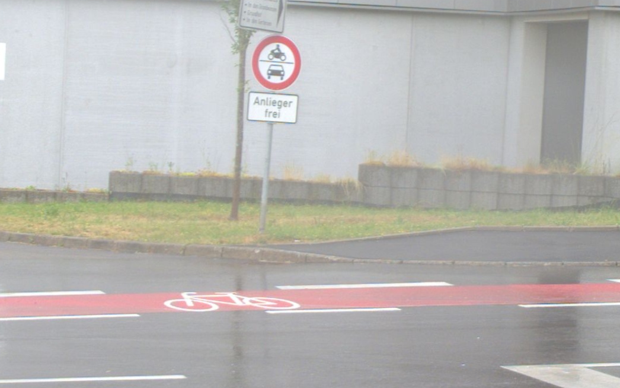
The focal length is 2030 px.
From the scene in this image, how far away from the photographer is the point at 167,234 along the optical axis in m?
22.3

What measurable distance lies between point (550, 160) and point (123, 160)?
715cm

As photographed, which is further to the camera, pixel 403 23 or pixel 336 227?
pixel 403 23

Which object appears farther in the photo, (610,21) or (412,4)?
(412,4)

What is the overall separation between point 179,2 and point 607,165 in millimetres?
8004

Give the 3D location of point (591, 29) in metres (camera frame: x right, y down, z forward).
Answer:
(4.51, -2.62, 32.65)

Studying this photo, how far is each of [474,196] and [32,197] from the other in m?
6.30

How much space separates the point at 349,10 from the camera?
112ft

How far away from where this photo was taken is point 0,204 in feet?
90.1

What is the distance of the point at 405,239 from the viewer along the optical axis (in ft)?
69.8

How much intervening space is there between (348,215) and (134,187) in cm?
408

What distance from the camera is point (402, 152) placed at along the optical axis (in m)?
34.5

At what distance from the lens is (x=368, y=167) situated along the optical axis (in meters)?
34.4

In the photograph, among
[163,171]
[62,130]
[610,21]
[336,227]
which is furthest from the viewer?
[62,130]

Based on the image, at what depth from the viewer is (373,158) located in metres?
34.4

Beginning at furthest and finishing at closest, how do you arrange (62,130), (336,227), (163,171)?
(62,130)
(163,171)
(336,227)

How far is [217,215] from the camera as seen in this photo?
26123 millimetres

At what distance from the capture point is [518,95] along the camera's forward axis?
3474cm

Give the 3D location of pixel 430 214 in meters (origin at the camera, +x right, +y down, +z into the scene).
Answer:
(1.53, 0.26, 25.84)

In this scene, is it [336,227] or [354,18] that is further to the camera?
[354,18]

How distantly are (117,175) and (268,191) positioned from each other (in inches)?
225

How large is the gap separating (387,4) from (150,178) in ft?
24.1

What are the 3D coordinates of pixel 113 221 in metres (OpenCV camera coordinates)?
(-2.30, 0.32, 23.72)
